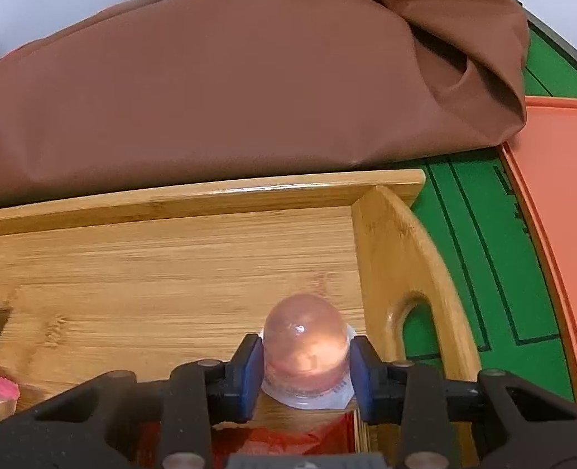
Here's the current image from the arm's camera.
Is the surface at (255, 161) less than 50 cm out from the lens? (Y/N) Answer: Y
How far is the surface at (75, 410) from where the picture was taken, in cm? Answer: 7.3 cm
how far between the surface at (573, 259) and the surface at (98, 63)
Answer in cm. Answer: 36.0 cm
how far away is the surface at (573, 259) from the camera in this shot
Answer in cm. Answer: 20.0 cm
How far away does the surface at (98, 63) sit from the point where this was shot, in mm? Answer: 287 mm
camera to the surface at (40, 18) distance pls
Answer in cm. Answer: 65.5 cm
